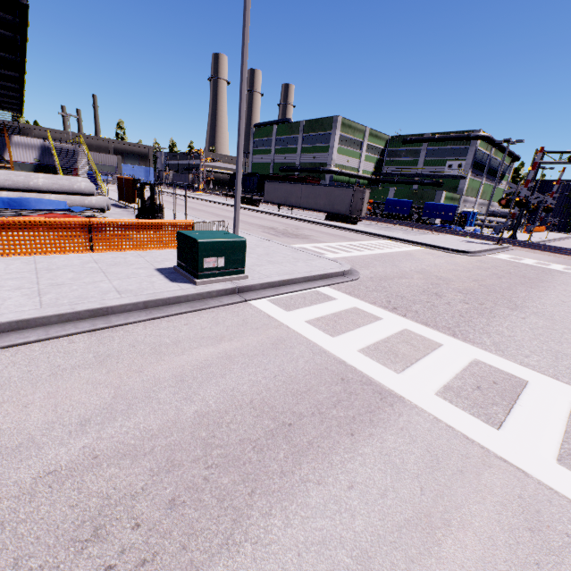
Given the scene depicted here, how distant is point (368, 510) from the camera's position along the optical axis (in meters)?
2.57

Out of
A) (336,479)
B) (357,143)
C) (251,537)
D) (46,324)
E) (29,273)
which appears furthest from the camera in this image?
(357,143)

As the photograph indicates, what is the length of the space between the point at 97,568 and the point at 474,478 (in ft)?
11.3

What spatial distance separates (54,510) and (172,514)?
929 mm

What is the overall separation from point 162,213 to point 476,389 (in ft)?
49.9

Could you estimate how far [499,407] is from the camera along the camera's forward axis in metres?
4.14

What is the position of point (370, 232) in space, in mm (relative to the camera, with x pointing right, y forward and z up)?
(6791, 22853, 4219)

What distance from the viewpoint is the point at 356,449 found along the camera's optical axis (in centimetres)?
319

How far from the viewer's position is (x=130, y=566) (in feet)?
6.67

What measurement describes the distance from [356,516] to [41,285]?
6957 millimetres

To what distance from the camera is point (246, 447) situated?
3071 millimetres

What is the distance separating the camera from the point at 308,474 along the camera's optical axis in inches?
112

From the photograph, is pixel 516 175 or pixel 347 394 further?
pixel 516 175

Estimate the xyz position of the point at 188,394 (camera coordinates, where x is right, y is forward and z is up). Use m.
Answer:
(-1.27, 3.74, -1.42)

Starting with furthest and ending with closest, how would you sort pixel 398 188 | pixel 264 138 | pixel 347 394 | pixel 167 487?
pixel 264 138 > pixel 398 188 > pixel 347 394 > pixel 167 487

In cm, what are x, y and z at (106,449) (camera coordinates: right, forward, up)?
(-180, 287, -165)

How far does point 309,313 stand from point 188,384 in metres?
3.45

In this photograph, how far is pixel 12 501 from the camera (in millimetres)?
2349

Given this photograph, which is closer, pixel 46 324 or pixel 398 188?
pixel 46 324

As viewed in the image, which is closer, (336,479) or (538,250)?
(336,479)

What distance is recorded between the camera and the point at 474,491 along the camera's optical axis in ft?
9.39

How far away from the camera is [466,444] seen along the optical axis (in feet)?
11.2

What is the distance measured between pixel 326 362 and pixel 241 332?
171cm
